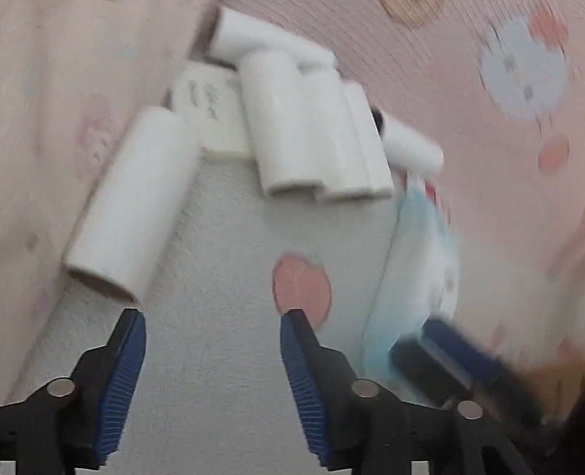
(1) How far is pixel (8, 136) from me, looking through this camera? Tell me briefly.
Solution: About 10.7 centimeters from the camera.
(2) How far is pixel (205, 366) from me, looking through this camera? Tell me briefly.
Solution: About 20.6 centimeters from the camera.
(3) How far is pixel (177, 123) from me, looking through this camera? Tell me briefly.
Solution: About 19.6 centimeters from the camera.
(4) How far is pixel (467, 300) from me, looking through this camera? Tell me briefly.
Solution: About 42.3 centimeters from the camera.
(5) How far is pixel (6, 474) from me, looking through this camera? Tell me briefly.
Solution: About 11.4 centimeters from the camera.
